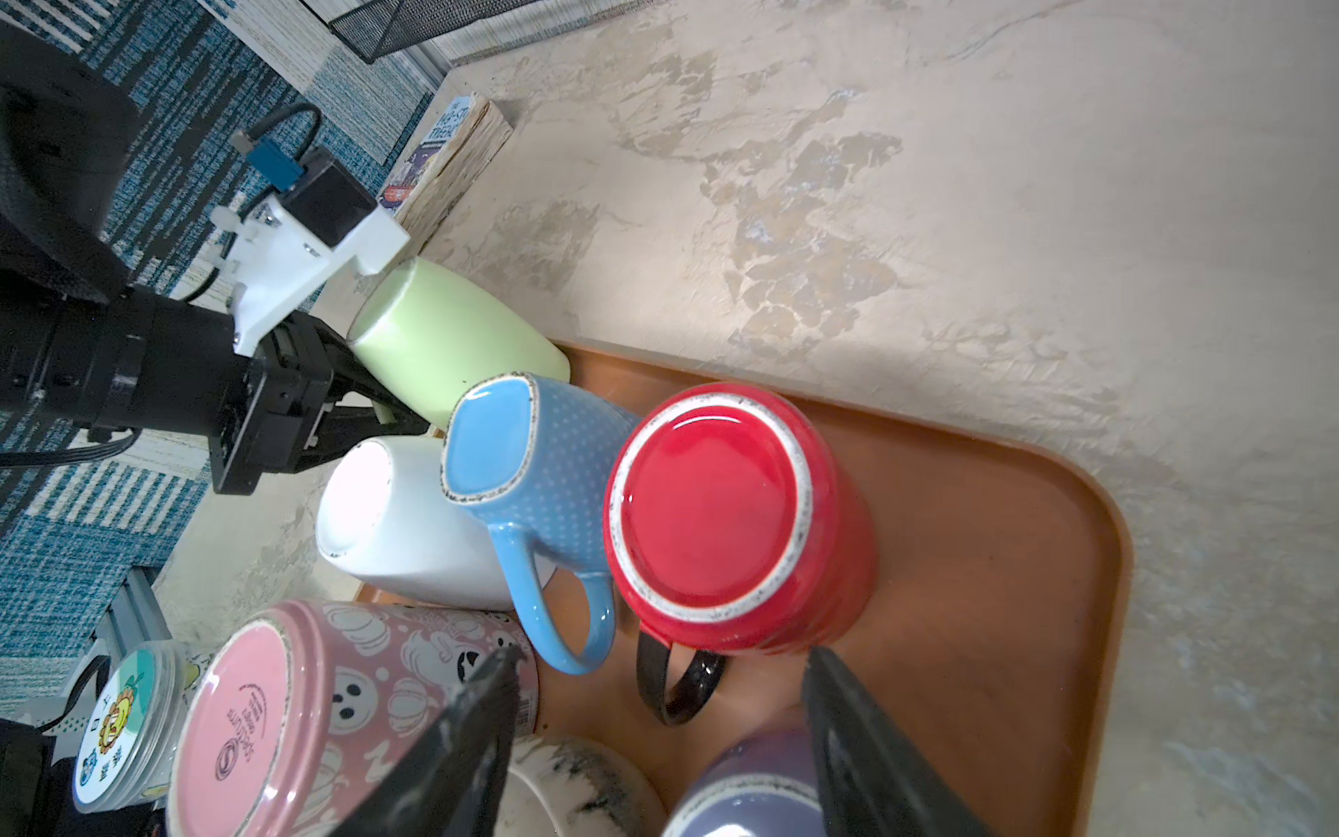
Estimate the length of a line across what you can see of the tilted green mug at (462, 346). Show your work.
Real span ≈ 7.4 cm
Endpoints: (412, 409), (499, 301)
Span in pixels = sqrt((499 - 412)^2 + (409 - 301)^2) = 139 px
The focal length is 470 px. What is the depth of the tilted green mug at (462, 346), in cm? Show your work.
Distance from the camera = focal length * real span / span in pixels = 470 * 7.4 / 139 = 25.0 cm
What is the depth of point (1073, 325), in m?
0.197
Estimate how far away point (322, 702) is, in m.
0.163
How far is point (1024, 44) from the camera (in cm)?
25.3
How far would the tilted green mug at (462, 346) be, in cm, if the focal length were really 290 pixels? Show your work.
Distance from the camera = focal length * real span / span in pixels = 290 * 7.4 / 139 = 15.4 cm
